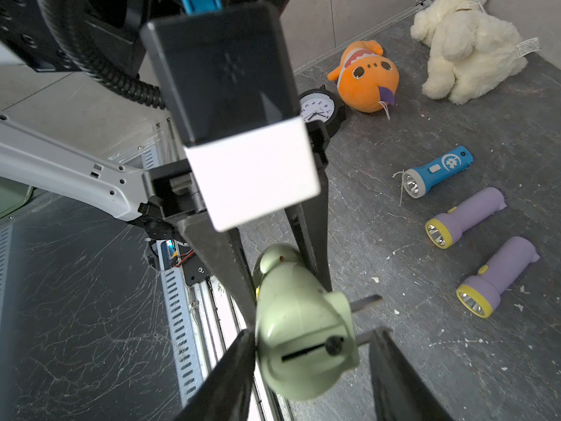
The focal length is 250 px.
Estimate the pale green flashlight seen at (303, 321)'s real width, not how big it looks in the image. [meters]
0.039
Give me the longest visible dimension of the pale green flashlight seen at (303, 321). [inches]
3.2
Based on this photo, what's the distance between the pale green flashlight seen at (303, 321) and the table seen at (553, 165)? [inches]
20.9
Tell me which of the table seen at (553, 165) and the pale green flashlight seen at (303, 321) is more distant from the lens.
table
